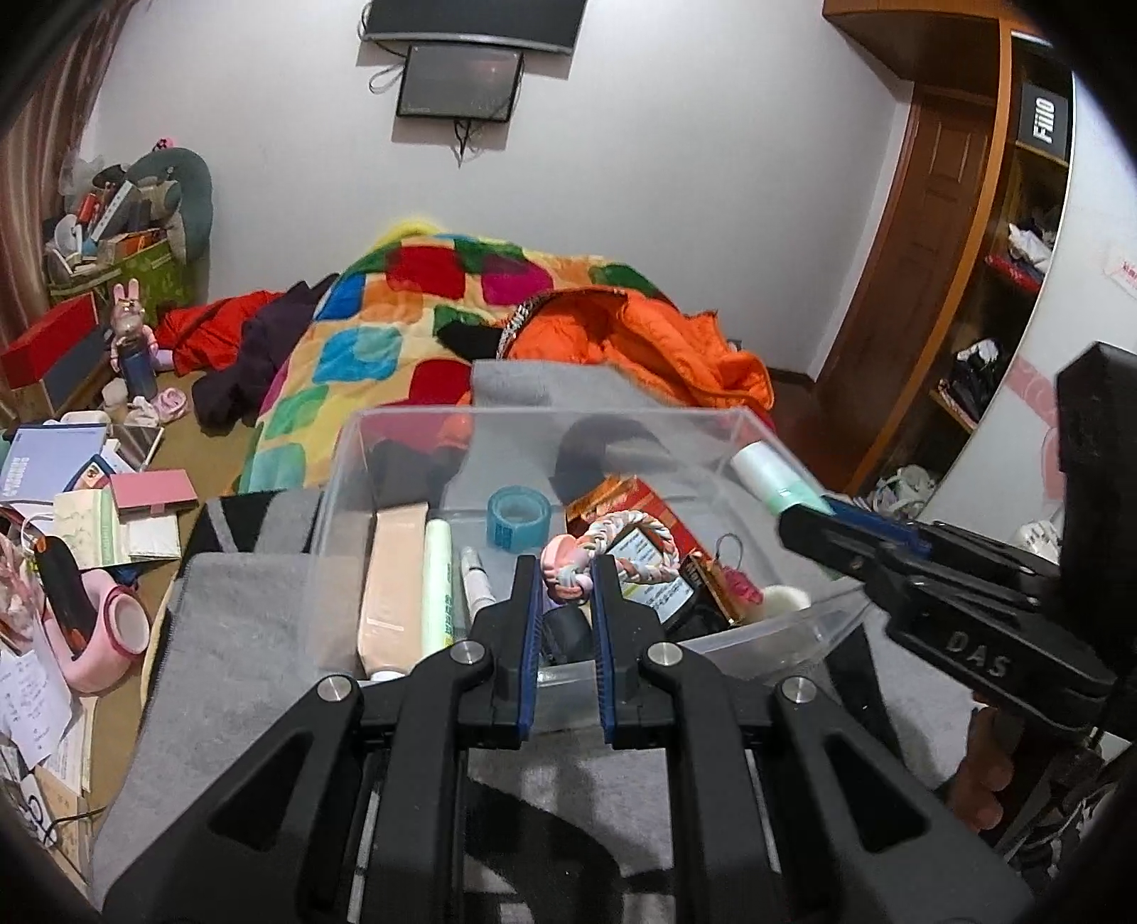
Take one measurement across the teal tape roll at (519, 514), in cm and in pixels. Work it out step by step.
True size ≈ 3.7 cm
Opposite edges: (487, 519), (550, 519)
Apparent size = 550 - 487 = 63 px
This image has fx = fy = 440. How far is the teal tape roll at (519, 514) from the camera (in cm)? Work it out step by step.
Distance from the camera = focal length · true size / apparent size = 440 · 3.7 / 63 = 25.8 cm
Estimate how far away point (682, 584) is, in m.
0.192
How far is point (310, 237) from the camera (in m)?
1.296
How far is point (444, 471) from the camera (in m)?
0.252
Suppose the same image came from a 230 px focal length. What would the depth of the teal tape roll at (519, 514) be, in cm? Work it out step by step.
Distance from the camera = focal length · true size / apparent size = 230 · 3.7 / 63 = 13.5 cm
